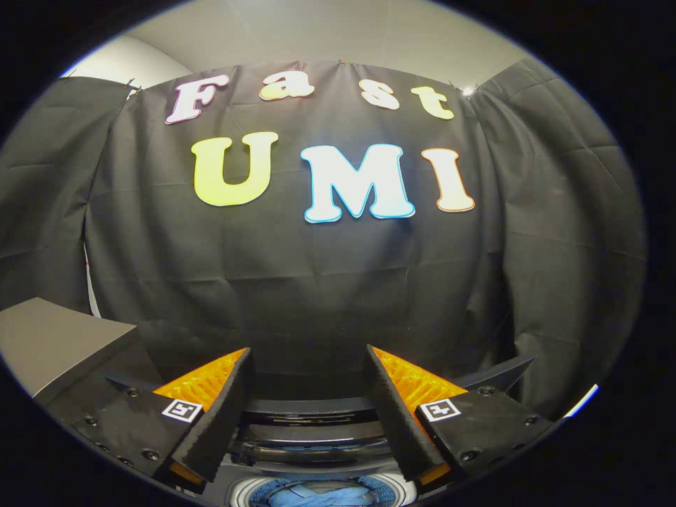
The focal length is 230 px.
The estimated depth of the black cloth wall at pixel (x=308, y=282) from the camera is 0.70 meters.
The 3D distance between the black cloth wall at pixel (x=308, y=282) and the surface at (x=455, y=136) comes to 0.92 meters.
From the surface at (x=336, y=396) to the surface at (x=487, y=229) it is 0.94 meters.
